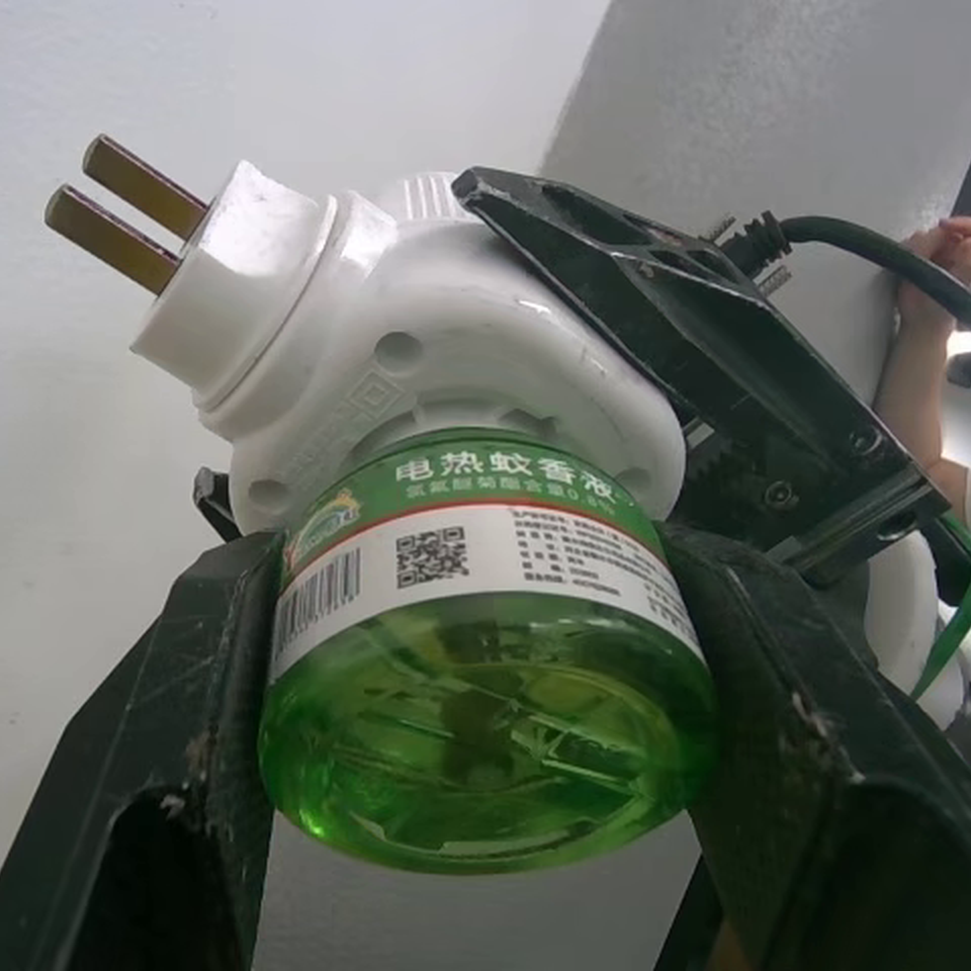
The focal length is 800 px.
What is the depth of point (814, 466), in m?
0.105
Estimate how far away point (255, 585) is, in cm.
7.9
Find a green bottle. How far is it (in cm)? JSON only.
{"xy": [488, 666], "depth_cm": 6.4}
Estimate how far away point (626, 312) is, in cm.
9.0
